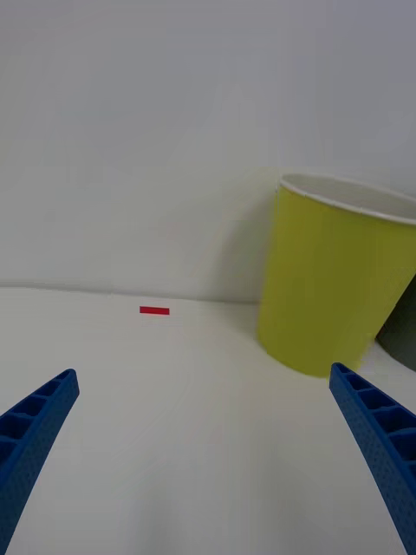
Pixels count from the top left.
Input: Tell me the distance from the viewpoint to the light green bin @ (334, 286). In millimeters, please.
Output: approximately 387 mm
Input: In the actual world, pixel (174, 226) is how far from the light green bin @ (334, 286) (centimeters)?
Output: approximately 24.6 cm
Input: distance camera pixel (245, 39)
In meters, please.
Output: approximately 0.413 m
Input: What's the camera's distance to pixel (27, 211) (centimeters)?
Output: approximately 46.9 cm
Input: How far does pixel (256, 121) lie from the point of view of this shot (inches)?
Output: approximately 18.0 in
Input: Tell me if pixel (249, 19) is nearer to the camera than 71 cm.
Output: yep
